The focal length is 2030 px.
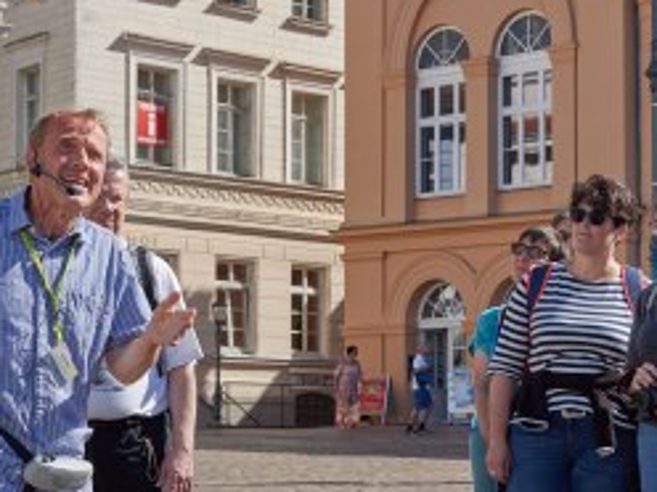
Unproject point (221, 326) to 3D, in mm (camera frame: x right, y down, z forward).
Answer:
(-2425, 1845, 47354)

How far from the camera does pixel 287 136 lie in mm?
49694

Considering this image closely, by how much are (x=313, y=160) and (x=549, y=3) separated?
1409cm

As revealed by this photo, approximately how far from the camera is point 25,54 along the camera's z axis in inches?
1910

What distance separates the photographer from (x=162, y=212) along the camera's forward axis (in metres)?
46.2

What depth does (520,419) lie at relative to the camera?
7407 millimetres

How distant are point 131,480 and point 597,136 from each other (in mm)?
30048

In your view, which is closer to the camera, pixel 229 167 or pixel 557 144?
pixel 557 144

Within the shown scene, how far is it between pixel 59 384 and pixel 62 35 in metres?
41.6

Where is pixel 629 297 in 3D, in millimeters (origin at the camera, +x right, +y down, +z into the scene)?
(1119, 196, 7535)

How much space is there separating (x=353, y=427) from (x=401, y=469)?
16.3m

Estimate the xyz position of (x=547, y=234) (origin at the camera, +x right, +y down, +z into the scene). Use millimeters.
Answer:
(940, -50, 8744)

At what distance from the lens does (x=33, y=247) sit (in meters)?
5.72

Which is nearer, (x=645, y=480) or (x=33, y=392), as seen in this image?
(x=33, y=392)

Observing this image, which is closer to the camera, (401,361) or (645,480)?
(645,480)

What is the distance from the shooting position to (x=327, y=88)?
5066 centimetres

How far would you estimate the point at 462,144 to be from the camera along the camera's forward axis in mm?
39356

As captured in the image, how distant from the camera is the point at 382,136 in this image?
133ft

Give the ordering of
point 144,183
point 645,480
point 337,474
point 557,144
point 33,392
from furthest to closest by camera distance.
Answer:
point 144,183, point 557,144, point 337,474, point 645,480, point 33,392

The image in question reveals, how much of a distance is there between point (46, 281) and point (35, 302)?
69mm

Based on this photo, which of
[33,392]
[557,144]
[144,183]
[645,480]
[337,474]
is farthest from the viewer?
[144,183]

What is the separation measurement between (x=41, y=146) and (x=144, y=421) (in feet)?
4.83

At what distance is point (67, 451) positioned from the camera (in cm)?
569
